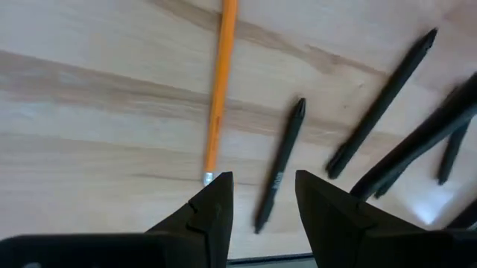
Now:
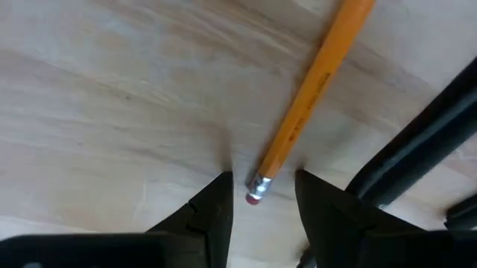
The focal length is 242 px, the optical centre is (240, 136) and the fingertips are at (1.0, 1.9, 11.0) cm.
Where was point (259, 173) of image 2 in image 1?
[204, 171]
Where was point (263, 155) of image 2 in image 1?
[204, 161]
